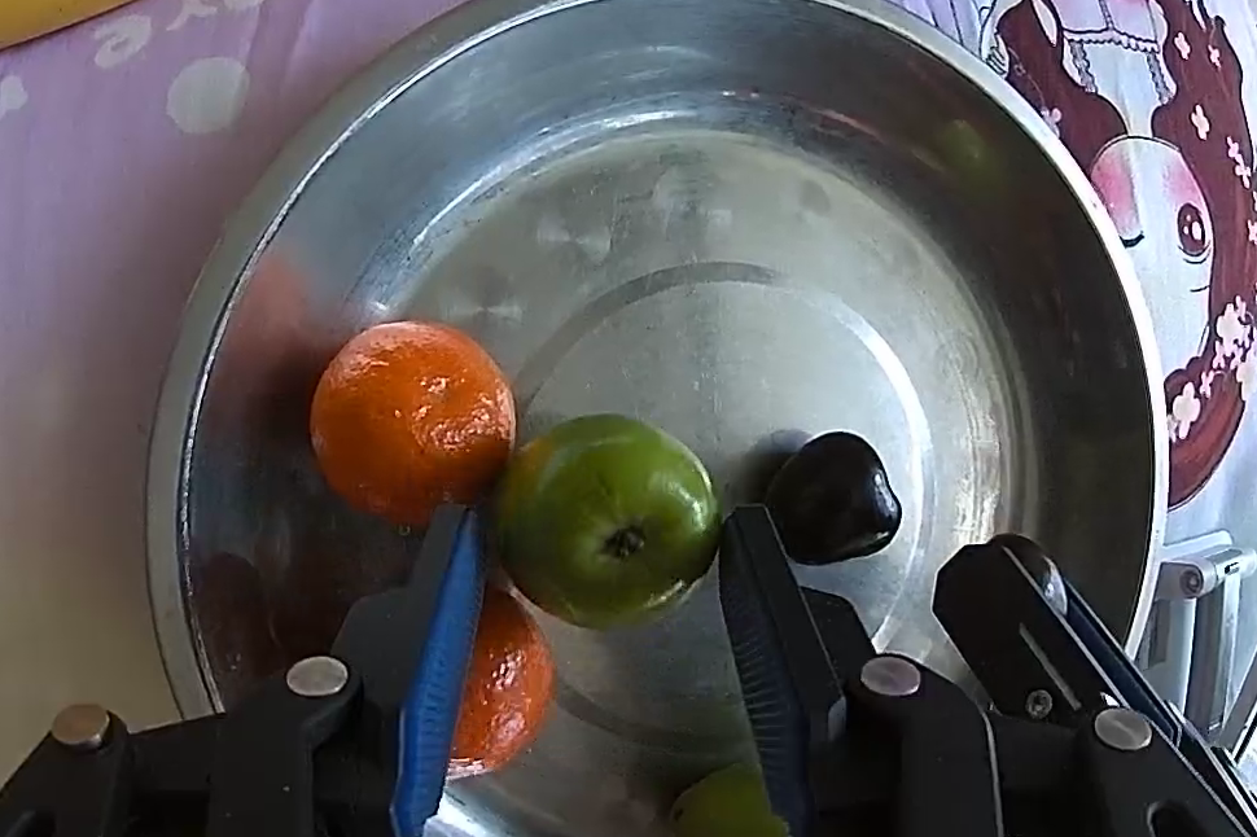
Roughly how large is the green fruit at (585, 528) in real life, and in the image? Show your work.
Actual size ≈ 3.3 cm
Edges: (506, 572), (701, 466)
Apparent size = √((701 - 506)² + (572 - 466)²) = 222 px
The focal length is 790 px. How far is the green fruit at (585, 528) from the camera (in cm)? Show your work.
Depth = focal length × actual size / apparent size = 790 × 3.3 / 222 = 11.7 cm
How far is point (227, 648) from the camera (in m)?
0.124
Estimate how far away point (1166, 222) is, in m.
0.218
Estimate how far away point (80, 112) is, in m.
0.148
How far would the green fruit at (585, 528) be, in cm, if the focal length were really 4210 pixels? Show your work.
Depth = focal length × actual size / apparent size = 4210 × 3.3 / 222 = 62.6 cm
